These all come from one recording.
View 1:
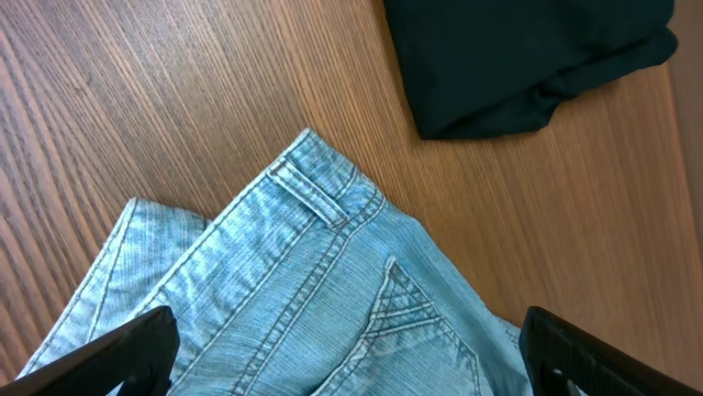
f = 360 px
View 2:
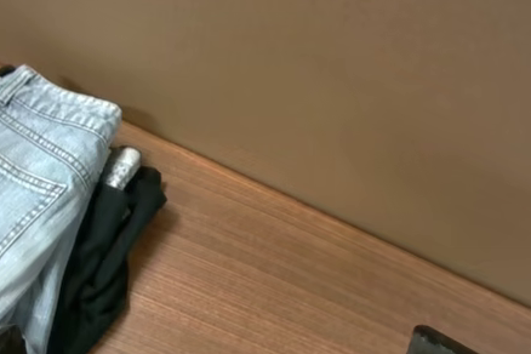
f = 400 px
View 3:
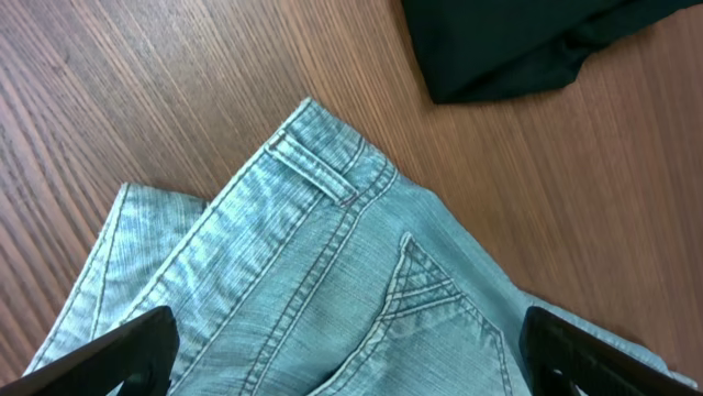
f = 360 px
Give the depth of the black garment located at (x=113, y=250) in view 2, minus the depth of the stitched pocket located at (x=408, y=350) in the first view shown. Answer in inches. 5.1 inches
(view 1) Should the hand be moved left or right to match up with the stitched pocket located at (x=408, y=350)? Right
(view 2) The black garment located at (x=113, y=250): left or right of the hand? Left
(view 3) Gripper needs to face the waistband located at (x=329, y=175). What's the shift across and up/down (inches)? Left: 0.4 inches, up: 0.2 inches
